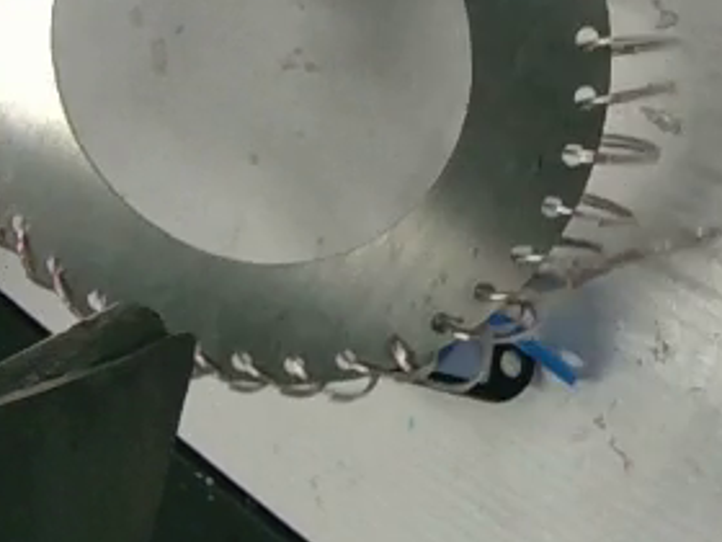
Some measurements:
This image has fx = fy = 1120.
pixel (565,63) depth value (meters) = 0.206
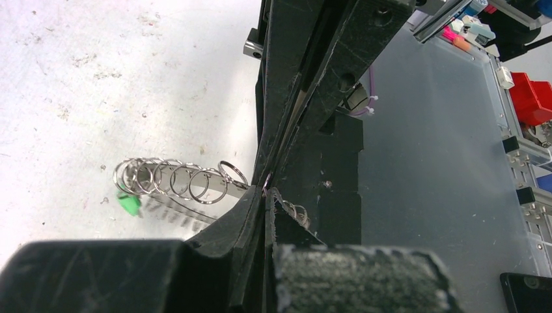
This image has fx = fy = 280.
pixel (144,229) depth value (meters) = 0.294
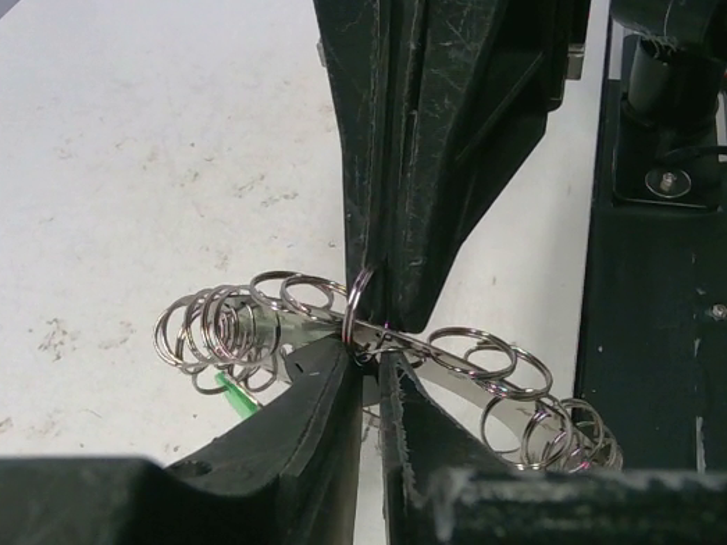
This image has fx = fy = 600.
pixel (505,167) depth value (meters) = 0.164
